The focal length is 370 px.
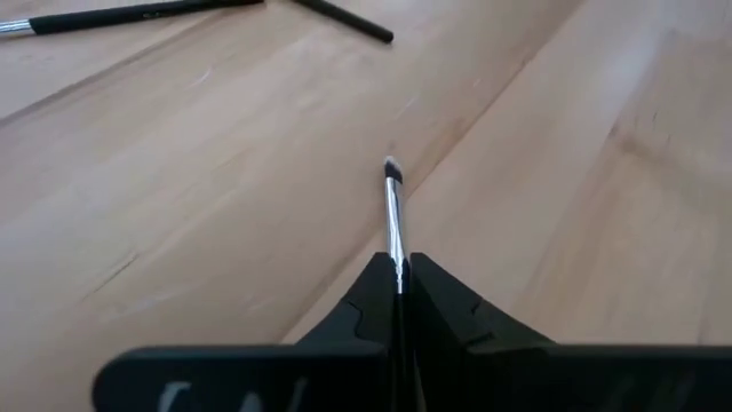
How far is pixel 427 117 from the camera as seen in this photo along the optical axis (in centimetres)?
12.8

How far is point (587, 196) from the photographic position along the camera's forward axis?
0.114 meters

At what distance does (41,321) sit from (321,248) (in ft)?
0.221

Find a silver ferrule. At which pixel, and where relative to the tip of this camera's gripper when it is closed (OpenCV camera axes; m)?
(394, 223), offset (-0.003, -0.015, -0.004)

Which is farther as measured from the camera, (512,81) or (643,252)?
(512,81)

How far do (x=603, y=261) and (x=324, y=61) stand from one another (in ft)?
0.378

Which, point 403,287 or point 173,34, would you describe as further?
point 173,34

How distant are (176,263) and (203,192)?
0.022 meters

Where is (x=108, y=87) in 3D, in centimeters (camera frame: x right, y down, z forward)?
(-9.0, -4.2, 12.7)

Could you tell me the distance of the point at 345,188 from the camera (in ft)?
0.363

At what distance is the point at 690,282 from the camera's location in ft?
0.331

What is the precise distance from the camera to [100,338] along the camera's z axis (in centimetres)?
8.5

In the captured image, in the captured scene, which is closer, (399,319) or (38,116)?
(399,319)

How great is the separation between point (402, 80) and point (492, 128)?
38mm

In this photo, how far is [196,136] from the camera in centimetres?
11.8

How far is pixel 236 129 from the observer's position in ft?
0.394

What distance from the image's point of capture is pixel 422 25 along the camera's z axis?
0.515 ft

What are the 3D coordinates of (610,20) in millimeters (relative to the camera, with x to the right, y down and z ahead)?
(111, -87, 168)
